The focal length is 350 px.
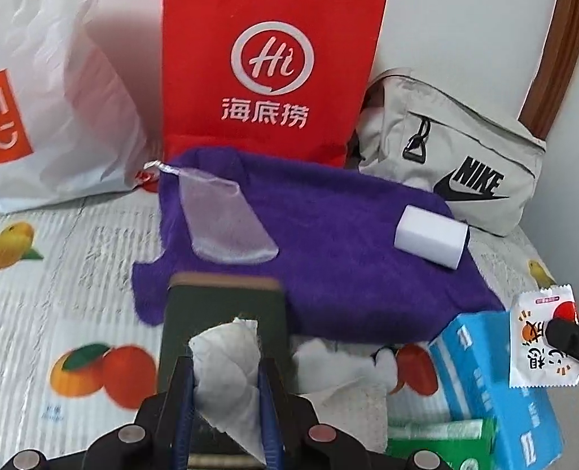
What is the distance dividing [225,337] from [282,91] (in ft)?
1.024

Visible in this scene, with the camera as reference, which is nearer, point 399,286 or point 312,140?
point 399,286

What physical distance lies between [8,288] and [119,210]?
0.144 m

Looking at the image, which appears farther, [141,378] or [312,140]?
[312,140]

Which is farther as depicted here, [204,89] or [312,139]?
[312,139]

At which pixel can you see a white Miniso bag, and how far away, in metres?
(16, 74), 0.188 metres

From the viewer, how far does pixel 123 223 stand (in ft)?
1.060

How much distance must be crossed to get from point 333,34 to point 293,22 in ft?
0.143

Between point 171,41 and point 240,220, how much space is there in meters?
0.200

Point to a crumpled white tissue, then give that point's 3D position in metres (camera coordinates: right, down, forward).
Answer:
(228,368), at (-0.018, 0.042, 0.102)

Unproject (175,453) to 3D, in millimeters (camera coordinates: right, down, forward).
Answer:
(-25, 51, 65)

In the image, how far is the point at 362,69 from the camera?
0.353 metres

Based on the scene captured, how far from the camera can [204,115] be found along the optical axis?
36.5cm

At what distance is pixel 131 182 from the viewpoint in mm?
354

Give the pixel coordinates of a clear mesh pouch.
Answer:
[222, 221]

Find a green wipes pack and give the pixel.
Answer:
(439, 447)

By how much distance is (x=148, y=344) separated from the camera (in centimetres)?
23.8

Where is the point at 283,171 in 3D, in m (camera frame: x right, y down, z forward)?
(-0.006, -0.076, 0.413)

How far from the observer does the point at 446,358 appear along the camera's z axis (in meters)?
0.276

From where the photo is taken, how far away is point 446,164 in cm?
43.4

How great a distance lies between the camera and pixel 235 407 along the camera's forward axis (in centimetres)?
10.6

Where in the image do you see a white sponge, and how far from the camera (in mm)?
(431, 235), 363 mm

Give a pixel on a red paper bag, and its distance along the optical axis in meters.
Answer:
(270, 57), 0.328 meters
